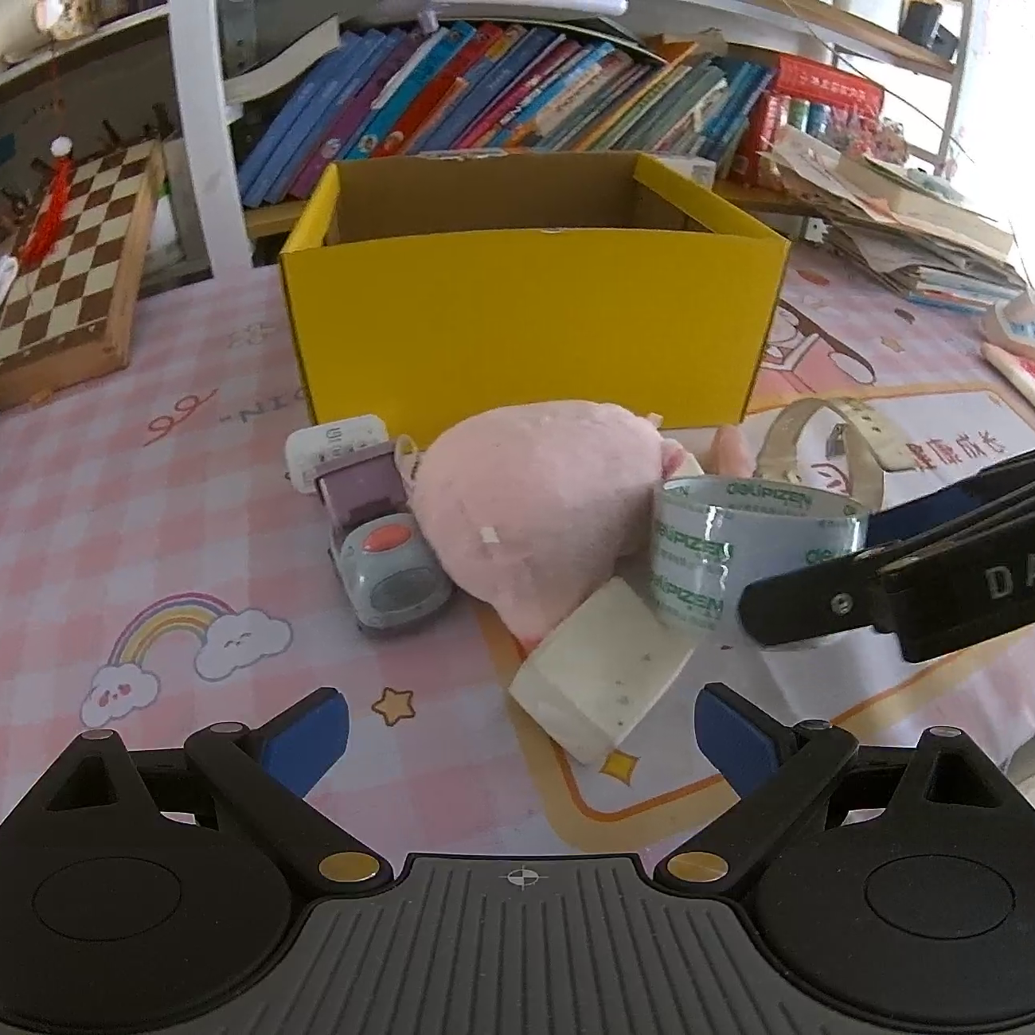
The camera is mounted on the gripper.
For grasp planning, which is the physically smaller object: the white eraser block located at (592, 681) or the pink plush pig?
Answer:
The white eraser block.
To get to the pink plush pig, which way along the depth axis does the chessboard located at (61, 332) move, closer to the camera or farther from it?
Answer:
Closer.
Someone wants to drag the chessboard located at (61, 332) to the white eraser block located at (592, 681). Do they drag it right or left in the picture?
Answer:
Right.
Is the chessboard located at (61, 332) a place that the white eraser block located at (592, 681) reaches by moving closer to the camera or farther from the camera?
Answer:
Farther.
